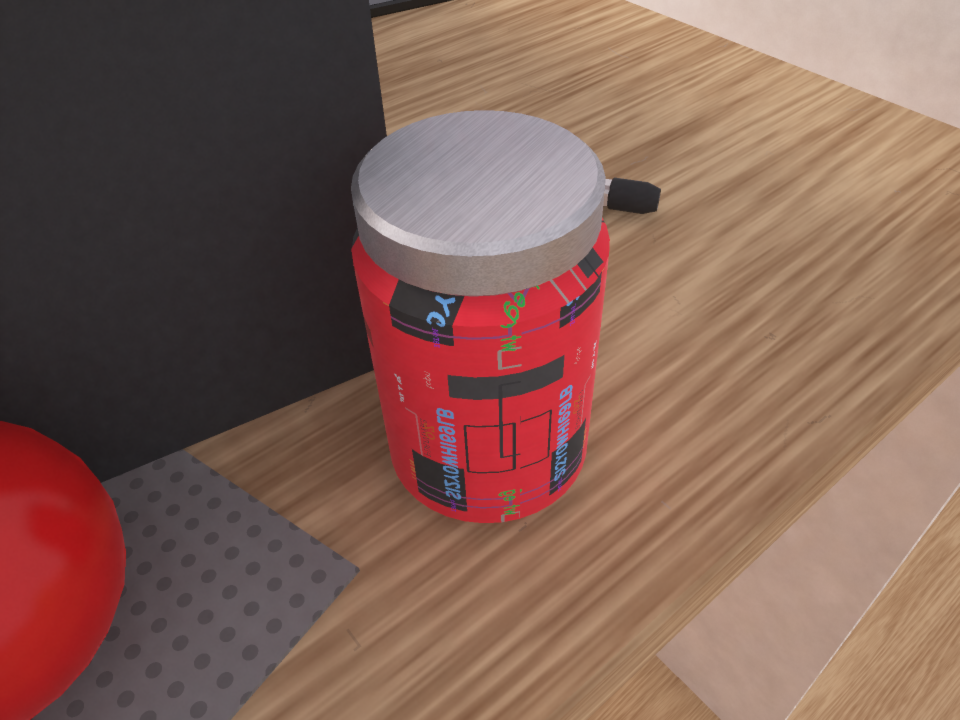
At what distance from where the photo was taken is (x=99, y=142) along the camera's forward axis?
18.3 centimetres

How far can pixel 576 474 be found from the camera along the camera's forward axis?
0.782 ft

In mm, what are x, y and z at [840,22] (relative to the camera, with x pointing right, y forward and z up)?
(228, 480, 213)

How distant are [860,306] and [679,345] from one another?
7.7cm

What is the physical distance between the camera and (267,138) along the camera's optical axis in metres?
0.204

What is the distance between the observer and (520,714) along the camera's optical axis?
19.7cm

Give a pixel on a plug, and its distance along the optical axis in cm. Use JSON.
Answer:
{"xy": [631, 196], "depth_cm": 33.8}

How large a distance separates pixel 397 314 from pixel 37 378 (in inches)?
4.47

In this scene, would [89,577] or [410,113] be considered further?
[410,113]

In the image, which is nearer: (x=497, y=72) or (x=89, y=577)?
(x=89, y=577)

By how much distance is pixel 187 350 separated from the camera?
0.234 m

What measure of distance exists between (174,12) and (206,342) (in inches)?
3.86

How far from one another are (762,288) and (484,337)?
0.586ft

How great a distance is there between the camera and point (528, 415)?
19.7 cm

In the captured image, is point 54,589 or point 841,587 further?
point 841,587

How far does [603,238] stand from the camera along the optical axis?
0.189 metres

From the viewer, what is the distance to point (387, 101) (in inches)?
16.84

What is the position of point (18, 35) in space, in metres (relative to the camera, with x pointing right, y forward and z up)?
(-0.098, 0.162, 0.069)
